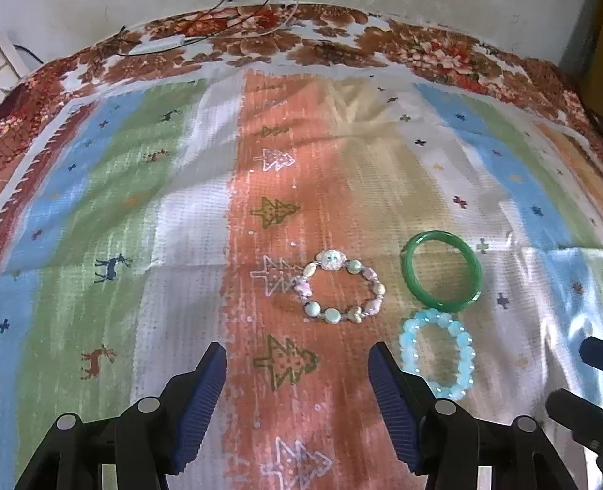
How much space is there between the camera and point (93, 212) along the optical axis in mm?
253

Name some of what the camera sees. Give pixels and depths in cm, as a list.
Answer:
- striped cloth [175, 228]: 24.4 cm

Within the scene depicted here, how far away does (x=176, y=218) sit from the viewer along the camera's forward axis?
25.1 centimetres

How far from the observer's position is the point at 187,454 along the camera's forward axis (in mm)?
62

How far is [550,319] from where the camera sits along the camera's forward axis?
20.6cm

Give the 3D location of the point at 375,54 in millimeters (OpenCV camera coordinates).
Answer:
(168, -442, 568)

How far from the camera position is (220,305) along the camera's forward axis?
0.669 ft

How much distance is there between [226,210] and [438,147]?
0.918 feet

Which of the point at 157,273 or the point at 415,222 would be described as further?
the point at 415,222

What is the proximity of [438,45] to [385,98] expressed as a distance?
17.83 inches

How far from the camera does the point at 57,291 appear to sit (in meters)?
0.196

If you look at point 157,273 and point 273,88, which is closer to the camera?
point 157,273

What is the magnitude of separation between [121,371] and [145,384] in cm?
2.2

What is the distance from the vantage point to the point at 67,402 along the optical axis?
14.2 centimetres

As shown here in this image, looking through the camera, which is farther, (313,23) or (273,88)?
(313,23)

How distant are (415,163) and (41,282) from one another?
417 millimetres

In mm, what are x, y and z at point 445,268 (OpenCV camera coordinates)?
(123, 18, 232)

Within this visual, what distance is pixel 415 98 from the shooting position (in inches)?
17.64
